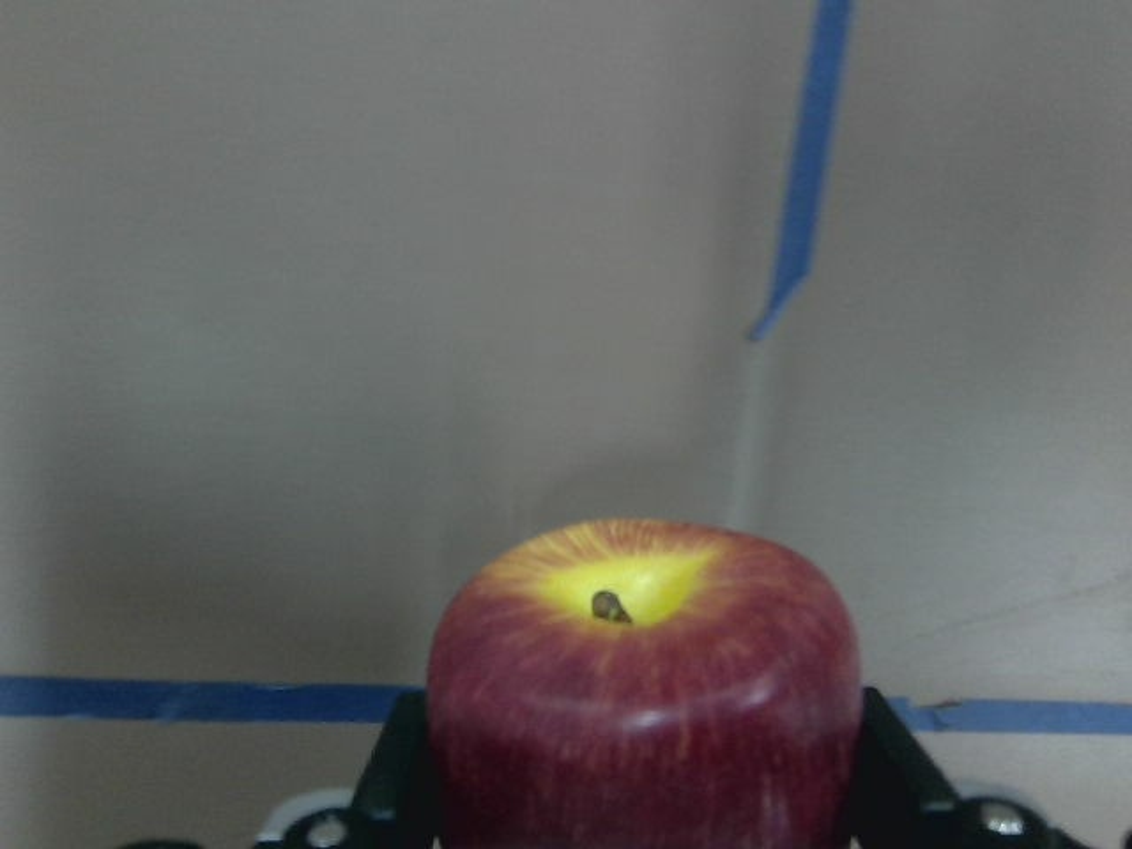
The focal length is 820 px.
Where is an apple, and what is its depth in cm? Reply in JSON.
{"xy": [646, 680], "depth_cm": 12.5}
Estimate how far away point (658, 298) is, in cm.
20.8
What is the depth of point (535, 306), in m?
0.204
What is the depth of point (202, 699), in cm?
20.2
